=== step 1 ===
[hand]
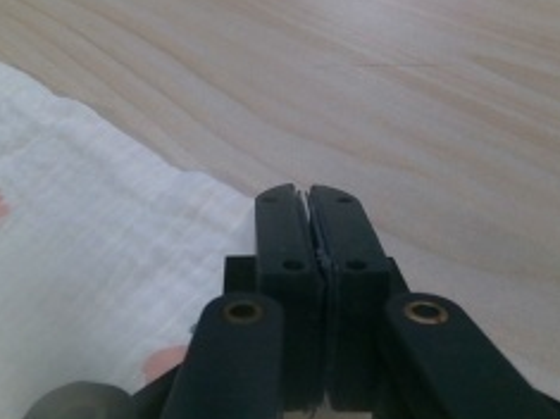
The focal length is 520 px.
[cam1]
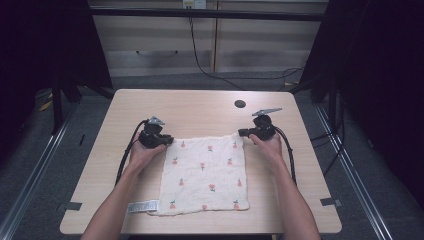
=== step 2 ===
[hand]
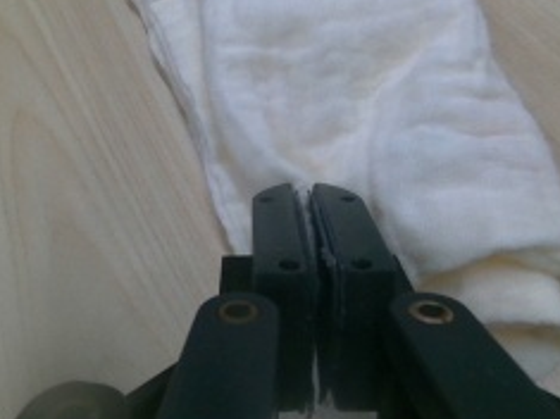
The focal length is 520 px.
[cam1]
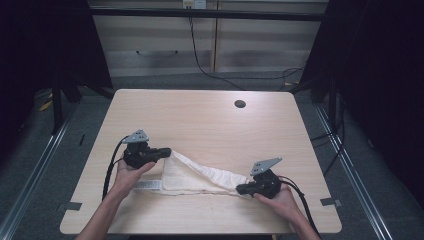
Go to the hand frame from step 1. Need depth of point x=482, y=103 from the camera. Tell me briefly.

Somewhere near 15.8 centimetres.

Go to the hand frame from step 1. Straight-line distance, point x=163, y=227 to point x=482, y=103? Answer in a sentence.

The distance is about 10.4 centimetres.

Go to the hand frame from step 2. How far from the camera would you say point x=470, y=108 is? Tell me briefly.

Approximately 9.8 centimetres.

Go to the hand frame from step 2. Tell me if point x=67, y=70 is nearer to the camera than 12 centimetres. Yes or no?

no

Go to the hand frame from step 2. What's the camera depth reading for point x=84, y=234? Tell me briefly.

Looks like 12.9 centimetres.

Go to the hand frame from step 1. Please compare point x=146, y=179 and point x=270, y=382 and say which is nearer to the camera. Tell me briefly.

Point x=270, y=382, it seems.

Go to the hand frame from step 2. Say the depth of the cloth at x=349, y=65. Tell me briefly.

Roughly 11.0 centimetres.

